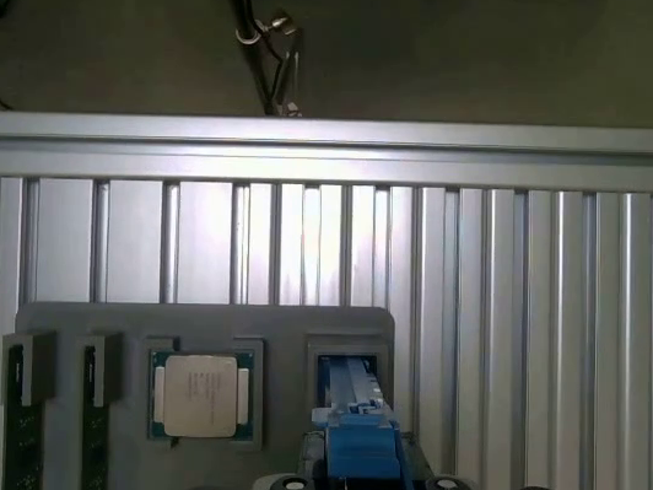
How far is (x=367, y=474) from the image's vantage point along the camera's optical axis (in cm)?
10.1

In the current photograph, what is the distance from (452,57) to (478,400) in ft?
3.382

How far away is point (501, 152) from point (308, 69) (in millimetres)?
913

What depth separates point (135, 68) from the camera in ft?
3.610

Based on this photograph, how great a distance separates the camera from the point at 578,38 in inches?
45.54

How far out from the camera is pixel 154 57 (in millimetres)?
1104

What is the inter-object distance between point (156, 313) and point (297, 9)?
1043mm

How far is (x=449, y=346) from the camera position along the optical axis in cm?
27.0

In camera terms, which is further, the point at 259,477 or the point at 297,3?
the point at 297,3

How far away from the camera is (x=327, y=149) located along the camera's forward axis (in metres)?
0.275

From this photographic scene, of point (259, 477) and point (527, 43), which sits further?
point (527, 43)

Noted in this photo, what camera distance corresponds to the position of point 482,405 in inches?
10.59

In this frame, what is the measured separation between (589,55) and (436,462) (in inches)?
47.10

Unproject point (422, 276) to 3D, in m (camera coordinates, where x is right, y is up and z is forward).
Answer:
(0.054, -0.018, 0.272)

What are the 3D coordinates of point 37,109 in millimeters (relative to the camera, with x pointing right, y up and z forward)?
(-653, 305, 1084)

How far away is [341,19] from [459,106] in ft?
1.109

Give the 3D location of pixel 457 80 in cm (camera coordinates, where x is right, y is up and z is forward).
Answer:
(30.2, 38.0, 112.8)

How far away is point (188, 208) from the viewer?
0.269m

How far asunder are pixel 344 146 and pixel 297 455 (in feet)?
0.561

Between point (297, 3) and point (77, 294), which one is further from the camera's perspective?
point (297, 3)

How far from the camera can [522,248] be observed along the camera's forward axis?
27.6 centimetres
